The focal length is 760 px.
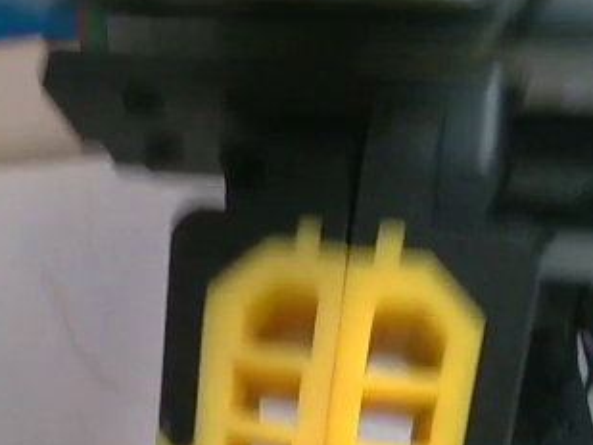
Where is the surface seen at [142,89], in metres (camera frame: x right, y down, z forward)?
(-0.023, -0.020, 0.113)

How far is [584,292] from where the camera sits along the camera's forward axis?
0.438m

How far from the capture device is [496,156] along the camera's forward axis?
0.109 m

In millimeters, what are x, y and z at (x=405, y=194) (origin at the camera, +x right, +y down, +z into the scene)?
(15, -4, 109)

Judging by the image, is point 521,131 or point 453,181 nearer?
point 453,181

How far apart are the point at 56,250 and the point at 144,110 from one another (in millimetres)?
612

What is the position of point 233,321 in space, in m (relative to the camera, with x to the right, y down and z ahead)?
(-0.009, 0.015, 0.110)

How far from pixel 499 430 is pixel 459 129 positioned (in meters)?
0.042

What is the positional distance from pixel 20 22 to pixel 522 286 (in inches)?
28.38

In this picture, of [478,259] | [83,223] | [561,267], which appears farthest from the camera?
[83,223]

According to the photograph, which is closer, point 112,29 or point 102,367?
point 112,29

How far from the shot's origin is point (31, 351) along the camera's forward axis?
600 millimetres

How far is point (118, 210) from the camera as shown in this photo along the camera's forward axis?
726 millimetres

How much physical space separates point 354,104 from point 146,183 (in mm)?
661

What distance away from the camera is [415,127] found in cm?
10.9

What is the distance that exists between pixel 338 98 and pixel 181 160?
33mm

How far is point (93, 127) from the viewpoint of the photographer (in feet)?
0.404

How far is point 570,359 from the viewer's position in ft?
1.698

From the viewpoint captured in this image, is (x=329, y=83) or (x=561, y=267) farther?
(x=561, y=267)

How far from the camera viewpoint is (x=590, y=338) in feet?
1.817

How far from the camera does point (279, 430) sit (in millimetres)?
110

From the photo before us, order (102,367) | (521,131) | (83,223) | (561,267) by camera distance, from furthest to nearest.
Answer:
(83,223)
(102,367)
(561,267)
(521,131)
